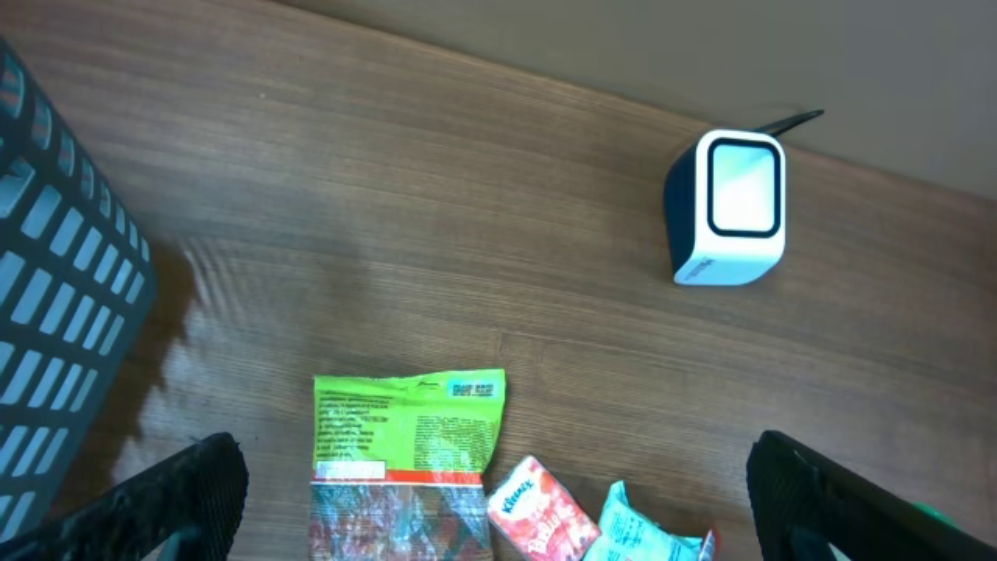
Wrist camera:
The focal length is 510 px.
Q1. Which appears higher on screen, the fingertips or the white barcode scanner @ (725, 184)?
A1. the white barcode scanner @ (725, 184)

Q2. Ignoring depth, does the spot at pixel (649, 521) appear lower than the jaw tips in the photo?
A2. yes

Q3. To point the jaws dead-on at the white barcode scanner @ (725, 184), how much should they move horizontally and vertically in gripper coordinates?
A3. right 19cm, down 4cm

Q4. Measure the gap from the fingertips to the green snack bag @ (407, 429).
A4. 29cm

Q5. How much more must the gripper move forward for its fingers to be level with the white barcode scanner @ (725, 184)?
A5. 35cm

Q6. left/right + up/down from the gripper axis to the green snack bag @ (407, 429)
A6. left 7cm, down 18cm

